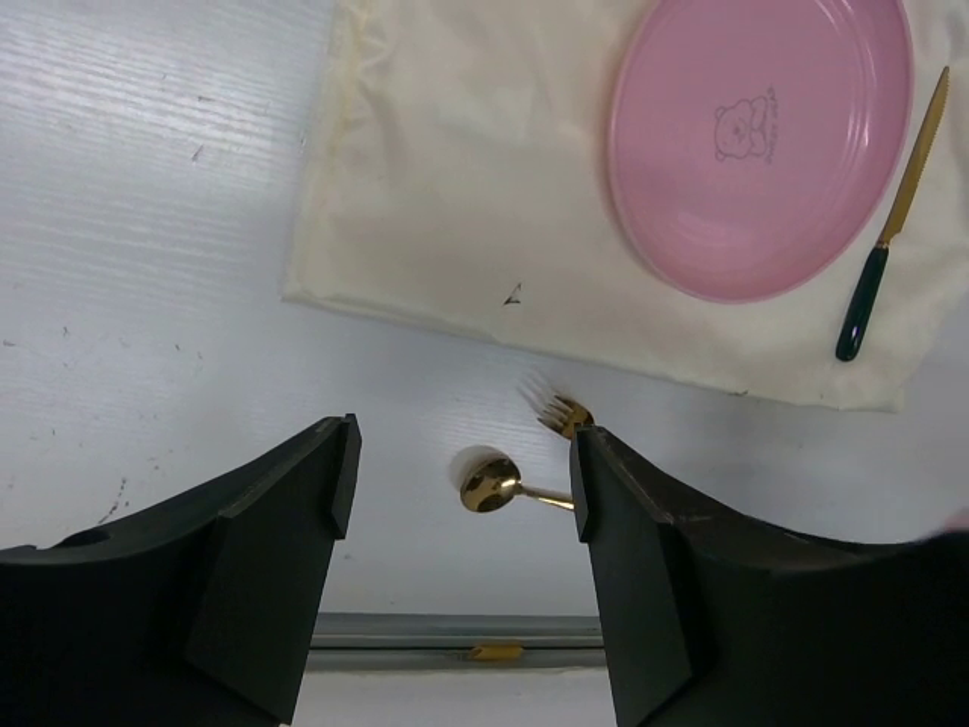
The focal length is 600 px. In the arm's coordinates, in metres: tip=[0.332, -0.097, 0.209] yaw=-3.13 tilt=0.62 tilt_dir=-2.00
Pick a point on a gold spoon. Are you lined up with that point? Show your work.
Gold spoon: pixel (492, 483)
Where the gripper would land, going straight down: (372, 290)
Gap right in the picture ≈ 0.068 m
Gap up in the picture ≈ -0.126 m
Picture right, in the arm's axes = (cos(yaw), sin(yaw)) = (cos(-3.13), sin(-3.13)) = (-1.000, -0.012)
Picture up, in the arm's axes = (-sin(yaw), cos(yaw)) = (0.012, -1.000)
Move = gap right · picture right + gap up · picture up = 0.068 · (-1.000, -0.012) + (-0.126) · (0.012, -1.000) = (-0.070, 0.125) m
Target = tip + move = (0.332, -0.097) + (-0.070, 0.125) = (0.262, 0.028) m
Length of the move = √((-0.070)² + 0.125²) = 0.143 m
Lined up (within 0.02 m)? 0.143 ≥ 0.02, so no
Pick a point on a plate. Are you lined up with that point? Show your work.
Plate: pixel (762, 112)
Where the gripper would land, going straight down: (372, 290)
Gap right in the picture ≈ 0.232 m
Gap up in the picture ≈ 0.095 m
Picture right, in the arm's axes = (cos(yaw), sin(yaw)) = (cos(-3.13), sin(-3.13)) = (-1.000, -0.012)
Picture up, in the arm's axes = (-sin(yaw), cos(yaw)) = (0.012, -1.000)
Move = gap right · picture right + gap up · picture up = 0.232 · (-1.000, -0.012) + 0.095 · (0.012, -1.000) = (-0.231, -0.098) m
Target = tip + move = (0.332, -0.097) + (-0.231, -0.098) = (0.101, -0.195) m
Length of the move = √((-0.231)² + (-0.098)²) = 0.251 m
Lined up (within 0.02 m)? 0.251 ≥ 0.02, so no
